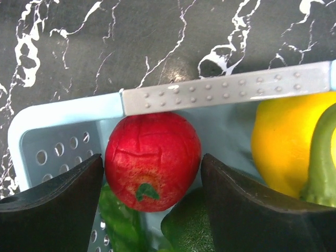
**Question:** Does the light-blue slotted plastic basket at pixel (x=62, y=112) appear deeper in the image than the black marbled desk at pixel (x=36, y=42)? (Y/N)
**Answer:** N

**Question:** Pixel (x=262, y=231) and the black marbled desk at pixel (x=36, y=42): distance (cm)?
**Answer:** Looks like 21 cm.

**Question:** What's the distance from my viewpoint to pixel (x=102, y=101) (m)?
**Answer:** I'd say 0.10 m.

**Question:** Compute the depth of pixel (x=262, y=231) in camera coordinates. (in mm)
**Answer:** Estimated at 66 mm.

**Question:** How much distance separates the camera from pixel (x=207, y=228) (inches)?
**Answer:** Maybe 5 in.

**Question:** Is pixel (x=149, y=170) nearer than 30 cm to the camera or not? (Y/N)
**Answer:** Y

